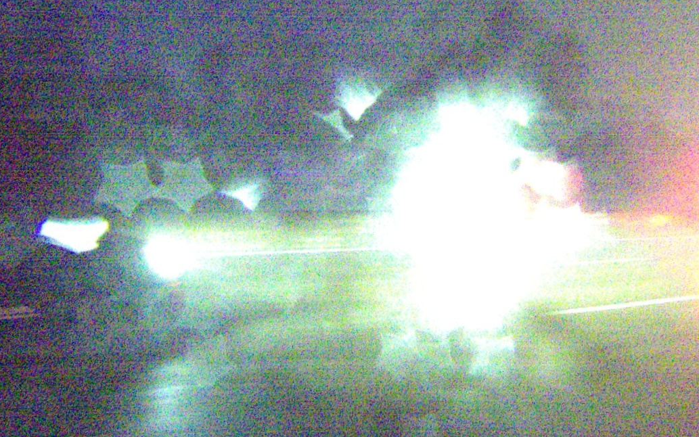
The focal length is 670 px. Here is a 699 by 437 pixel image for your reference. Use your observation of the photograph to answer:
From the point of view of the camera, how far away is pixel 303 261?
1211cm

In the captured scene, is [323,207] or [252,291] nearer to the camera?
[252,291]

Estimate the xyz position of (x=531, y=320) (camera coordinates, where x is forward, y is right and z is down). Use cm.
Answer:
(740, 204, 110)

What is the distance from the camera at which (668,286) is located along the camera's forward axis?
977 cm

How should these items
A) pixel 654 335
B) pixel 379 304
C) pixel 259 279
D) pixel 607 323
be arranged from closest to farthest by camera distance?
pixel 654 335, pixel 607 323, pixel 379 304, pixel 259 279

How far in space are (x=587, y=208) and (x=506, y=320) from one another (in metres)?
14.6

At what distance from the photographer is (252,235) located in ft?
49.8

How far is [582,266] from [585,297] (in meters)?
3.69

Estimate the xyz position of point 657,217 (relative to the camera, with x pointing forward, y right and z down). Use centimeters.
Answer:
(2237, 1061, -4)

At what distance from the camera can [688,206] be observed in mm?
23175

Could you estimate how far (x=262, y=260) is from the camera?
1217 cm

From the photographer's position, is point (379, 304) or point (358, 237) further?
point (358, 237)

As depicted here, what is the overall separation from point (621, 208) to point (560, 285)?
1281 centimetres

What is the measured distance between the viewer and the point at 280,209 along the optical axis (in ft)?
61.4

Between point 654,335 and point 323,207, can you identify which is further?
point 323,207

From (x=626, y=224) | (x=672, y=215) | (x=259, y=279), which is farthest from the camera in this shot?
(x=672, y=215)

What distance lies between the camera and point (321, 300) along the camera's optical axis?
8492 millimetres

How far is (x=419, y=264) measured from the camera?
11889 mm

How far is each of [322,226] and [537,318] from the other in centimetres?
905

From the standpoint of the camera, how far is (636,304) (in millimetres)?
8371

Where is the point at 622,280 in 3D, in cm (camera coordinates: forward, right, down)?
(1032, 431, 94)

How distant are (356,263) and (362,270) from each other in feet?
2.60

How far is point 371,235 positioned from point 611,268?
21.3 feet
